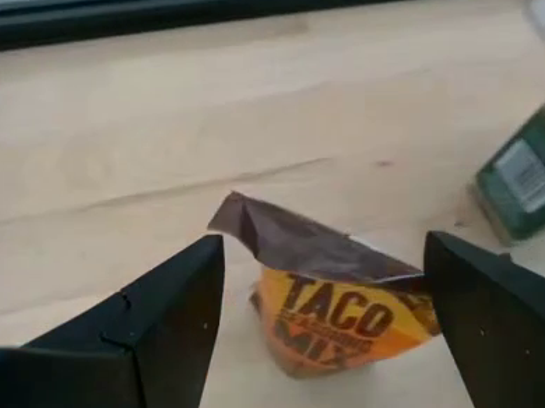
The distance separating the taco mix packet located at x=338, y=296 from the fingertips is 12 millimetres.
